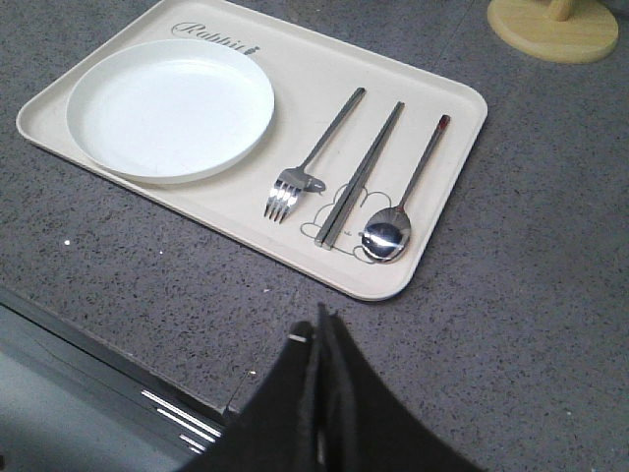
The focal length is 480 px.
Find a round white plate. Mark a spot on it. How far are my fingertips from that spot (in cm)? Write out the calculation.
Where the fingertips would meet: at (323, 357), depth ≈ 11.7 cm
Round white plate: at (171, 110), depth ≈ 45.8 cm
Forward = object depth - fingertip depth = 45.8 - 11.7 = 34.1 cm
Right of the fingertips ≈ -13.5 cm
Down from the fingertips ≈ -13.9 cm
Total distance = √(forward² + right² + down²) = √(34.1² + (-13.5)² + (-13.9)²) = 39.2 cm
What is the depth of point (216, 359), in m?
0.331
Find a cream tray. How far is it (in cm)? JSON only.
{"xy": [313, 71], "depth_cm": 50.5}
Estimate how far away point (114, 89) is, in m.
0.470
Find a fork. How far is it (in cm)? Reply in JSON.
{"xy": [293, 181], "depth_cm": 40.9}
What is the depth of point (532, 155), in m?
0.451
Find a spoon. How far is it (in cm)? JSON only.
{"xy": [385, 236], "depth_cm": 38.1}
